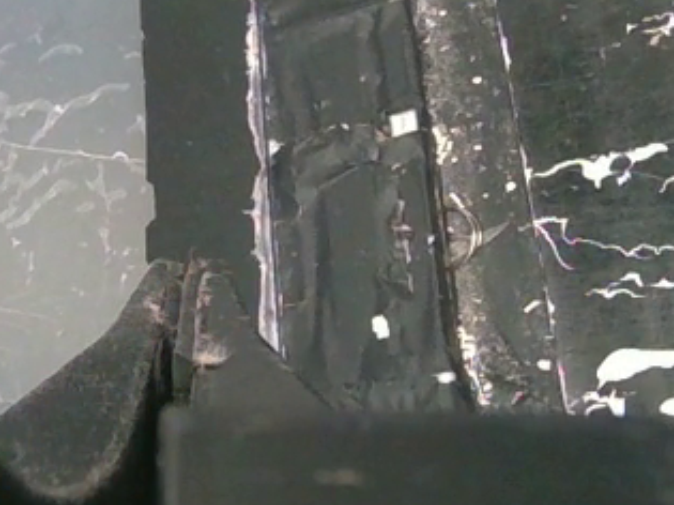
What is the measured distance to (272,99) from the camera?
37.0 centimetres

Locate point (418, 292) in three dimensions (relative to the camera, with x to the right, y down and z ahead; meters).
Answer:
(0.027, 0.013, 0.332)

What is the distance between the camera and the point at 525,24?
1.099ft

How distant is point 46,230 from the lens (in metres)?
0.400

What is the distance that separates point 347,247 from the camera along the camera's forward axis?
0.345 metres

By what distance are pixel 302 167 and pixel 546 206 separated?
9.3cm

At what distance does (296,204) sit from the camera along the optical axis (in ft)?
1.167

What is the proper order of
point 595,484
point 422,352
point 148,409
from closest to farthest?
point 595,484
point 148,409
point 422,352

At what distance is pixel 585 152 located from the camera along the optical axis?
316 mm

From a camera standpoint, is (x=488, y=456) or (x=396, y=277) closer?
(x=488, y=456)

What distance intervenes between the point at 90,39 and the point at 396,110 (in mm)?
157

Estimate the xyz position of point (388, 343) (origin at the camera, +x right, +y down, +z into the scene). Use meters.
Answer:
(0.017, 0.031, 0.332)

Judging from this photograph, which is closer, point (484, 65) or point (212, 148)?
point (484, 65)

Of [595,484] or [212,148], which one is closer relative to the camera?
[595,484]

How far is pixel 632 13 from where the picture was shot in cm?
32.0

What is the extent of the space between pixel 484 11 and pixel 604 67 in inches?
2.03

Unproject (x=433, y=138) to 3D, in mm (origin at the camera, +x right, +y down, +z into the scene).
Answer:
(34, -42, 344)

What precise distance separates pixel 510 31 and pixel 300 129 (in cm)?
8.7

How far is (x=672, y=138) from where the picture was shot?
1.005 ft

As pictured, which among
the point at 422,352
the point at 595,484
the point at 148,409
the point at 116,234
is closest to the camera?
the point at 595,484

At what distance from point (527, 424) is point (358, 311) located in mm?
302

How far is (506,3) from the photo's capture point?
33.9 centimetres

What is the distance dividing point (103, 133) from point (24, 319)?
8.8 cm
